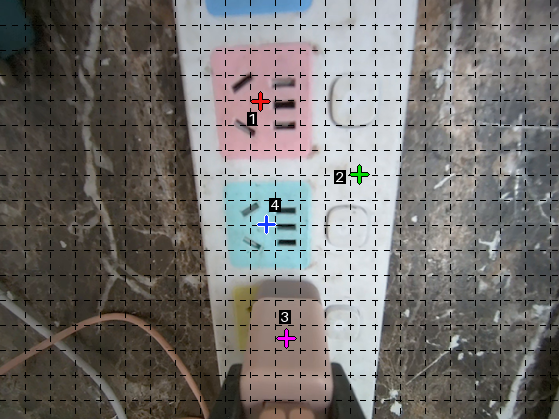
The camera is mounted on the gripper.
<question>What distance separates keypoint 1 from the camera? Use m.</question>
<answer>about 0.091 m</answer>
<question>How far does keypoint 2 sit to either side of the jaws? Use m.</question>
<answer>0.029 m right</answer>
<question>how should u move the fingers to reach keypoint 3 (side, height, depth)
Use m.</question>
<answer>0.001 m right, then 0.024 m up, then 0.004 m back</answer>
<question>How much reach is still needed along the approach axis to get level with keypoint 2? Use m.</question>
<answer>about 0.033 m</answer>
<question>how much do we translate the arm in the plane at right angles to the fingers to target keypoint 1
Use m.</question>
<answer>0.007 m left, then 0.083 m up</answer>
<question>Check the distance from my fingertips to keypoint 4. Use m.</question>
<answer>about 0.054 m</answer>
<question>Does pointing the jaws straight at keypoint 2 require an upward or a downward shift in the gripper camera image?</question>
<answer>up</answer>
